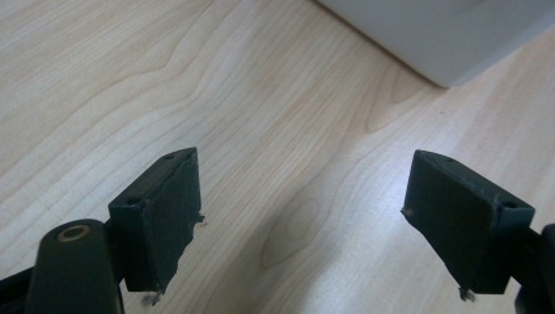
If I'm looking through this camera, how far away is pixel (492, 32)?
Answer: 135mm
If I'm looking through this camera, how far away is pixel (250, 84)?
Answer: 172mm
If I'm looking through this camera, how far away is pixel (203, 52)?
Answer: 175mm
